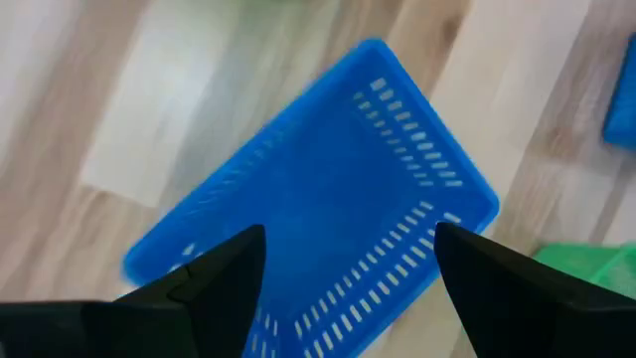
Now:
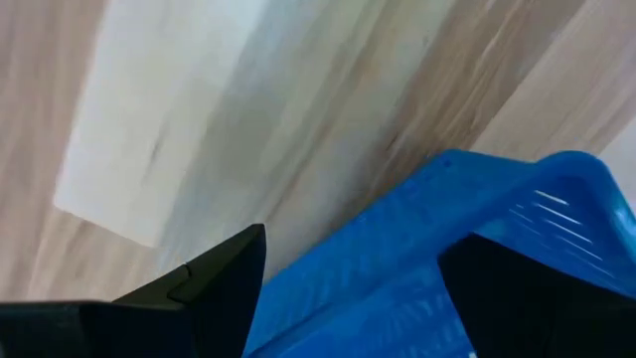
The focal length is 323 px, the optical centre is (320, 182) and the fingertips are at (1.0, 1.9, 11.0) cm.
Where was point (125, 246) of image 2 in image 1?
[132, 209]
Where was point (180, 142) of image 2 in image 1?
[177, 124]
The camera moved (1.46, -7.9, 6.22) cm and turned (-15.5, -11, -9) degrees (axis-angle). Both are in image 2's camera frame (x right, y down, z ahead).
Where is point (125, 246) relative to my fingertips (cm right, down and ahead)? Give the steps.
In image 1: (132, 209)
Lens distortion: small
Corrected for the turn = (132, 209) rotated by (15.5, 11, 9) degrees = (209, 99)
Parallax in y = 99 − 246 = -147 px
Pixels from centre = 99 − 182 = -83 px
Depth = (focal length × move down − pixels from centre × move ahead) / parallax = (323 × (-7.9) − (-83) × 6.22) / (-147) = (-2551.7 − (-516.26)) / (-147) = -2035.44 / (-147) = 13.8 cm
Right of the camera = (x − centre x) × depth / focal length = (125 − 320) × 13.8 / 323 = -8.3 cm
Down from the camera = (y − centre y) × depth / focal length = (246 − 182) × 13.8 / 323 = 2.7 cm
Offset = (right, down, depth) − fingertips = (-8.3, 2.7, 13.8) − (1.0, 1.9, 11.0) = (-9.3, 0.8, 2.8) cm
Is that point where the fingertips would close? no
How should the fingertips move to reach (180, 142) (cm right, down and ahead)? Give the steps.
In image 1: (177, 124)
Lens distortion: small
Corrected for the turn = (177, 124) rotated by (15.5, 11, 9) degrees = (254, 15)
Parallax in y = 15 − 142 = -127 px
Pixels from centre = 15 − 182 = -167 px
Depth = (focal length × move down − pixels from centre × move ahead) / parallax = (323 × (-7.9) − (-167) × 6.22) / (-127) = (-2551.7 − (-1038.74)) / (-127) = -1512.96 / (-127) = 11.9 cm
Right of the camera = (x − centre x) × depth / focal length = (180 − 320) × 11.9 / 323 = -5.2 cm
Down from the camera = (y − centre y) × depth / focal length = (142 − 182) × 11.9 / 323 = -1.5 cm
Offset = (right, down, depth) − fingertips = (-5.2, -1.5, 11.9) − (1.0, 1.9, 11.0) = (-6.2, -3.4, 0.9) cm
Is that point where the fingertips would close? no
